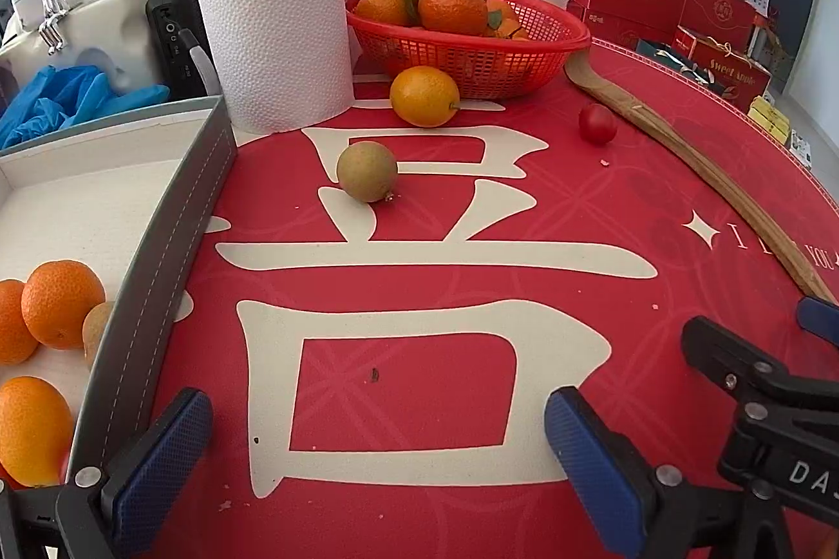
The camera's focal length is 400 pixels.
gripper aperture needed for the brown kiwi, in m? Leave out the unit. 0.025
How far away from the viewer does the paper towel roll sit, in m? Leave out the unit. 0.163
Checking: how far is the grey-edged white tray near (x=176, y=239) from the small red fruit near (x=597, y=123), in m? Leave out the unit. 0.217
